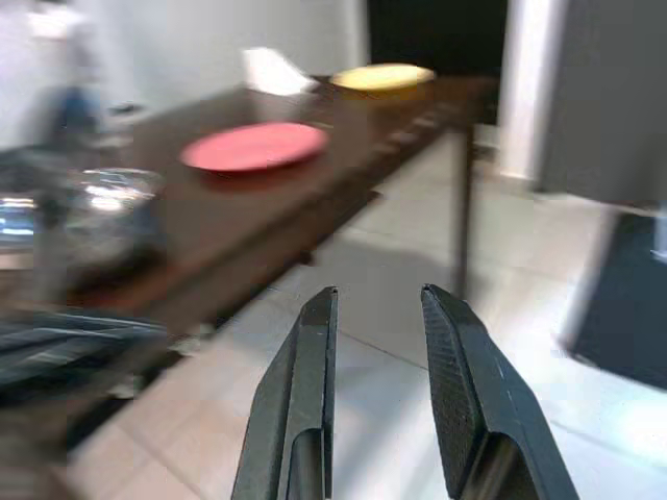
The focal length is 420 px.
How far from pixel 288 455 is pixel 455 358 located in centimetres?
3.6

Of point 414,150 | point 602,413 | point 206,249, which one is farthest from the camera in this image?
point 602,413

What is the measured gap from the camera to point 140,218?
0.393m

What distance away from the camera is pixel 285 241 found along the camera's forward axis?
19.40 inches

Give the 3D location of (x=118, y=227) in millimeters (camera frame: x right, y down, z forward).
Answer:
(-189, -15, 365)

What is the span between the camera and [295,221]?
49.5cm

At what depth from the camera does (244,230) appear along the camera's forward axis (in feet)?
1.466

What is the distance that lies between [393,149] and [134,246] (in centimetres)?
40.0

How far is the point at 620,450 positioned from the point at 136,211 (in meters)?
1.001

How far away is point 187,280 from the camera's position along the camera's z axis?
15.25 inches

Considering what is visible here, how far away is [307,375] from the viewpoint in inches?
2.95

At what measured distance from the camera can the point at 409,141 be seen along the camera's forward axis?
26.46 inches

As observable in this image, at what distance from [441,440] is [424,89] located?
0.887 metres

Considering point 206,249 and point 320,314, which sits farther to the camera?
point 206,249

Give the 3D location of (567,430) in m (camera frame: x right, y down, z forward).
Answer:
(0.499, 0.398, 0.895)

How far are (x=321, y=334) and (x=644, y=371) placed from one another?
3.927 ft

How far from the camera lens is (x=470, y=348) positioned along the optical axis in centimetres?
8.0

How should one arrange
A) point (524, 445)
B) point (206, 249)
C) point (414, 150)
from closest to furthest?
point (524, 445), point (206, 249), point (414, 150)

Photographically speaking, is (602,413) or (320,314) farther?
(602,413)

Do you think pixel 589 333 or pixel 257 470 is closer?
pixel 257 470

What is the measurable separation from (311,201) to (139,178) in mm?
190

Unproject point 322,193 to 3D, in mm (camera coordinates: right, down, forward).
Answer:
(-15, -65, 522)

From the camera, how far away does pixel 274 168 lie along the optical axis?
1.931ft
